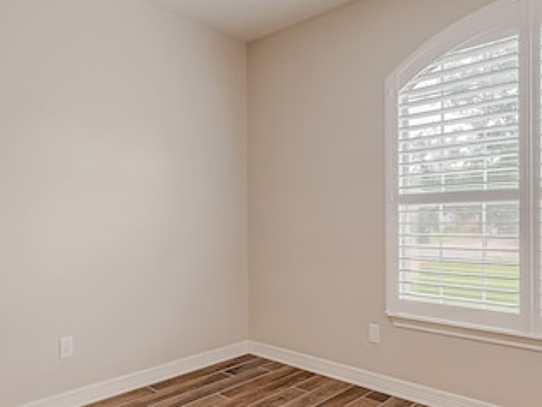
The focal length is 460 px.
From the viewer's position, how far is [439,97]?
9.49 feet

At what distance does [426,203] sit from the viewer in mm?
2942

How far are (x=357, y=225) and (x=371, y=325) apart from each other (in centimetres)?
71

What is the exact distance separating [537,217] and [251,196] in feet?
7.41

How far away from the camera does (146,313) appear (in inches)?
130

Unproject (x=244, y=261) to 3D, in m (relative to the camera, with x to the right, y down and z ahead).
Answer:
(-0.24, 0.52, 4.05)

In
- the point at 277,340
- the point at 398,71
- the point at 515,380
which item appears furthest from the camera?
the point at 277,340

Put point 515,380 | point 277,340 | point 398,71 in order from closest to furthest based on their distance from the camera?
1. point 515,380
2. point 398,71
3. point 277,340

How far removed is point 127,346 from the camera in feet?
10.4

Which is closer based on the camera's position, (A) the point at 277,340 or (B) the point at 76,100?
(B) the point at 76,100

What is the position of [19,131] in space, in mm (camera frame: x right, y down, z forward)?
(-1467, -415, 2696)

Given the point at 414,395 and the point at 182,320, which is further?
the point at 182,320

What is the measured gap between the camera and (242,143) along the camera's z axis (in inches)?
160

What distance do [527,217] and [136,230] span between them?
2467 millimetres

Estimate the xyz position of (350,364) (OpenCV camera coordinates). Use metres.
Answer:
(0.58, 1.18, 3.31)

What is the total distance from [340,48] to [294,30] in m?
0.53

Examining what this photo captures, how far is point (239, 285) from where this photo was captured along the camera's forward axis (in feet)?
13.1

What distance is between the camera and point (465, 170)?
2771 millimetres

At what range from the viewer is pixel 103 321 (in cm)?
305

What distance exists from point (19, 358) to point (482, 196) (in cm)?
287

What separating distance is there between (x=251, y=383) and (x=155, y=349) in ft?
2.46

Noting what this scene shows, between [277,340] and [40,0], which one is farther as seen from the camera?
[277,340]

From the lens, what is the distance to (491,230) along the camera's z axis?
266cm
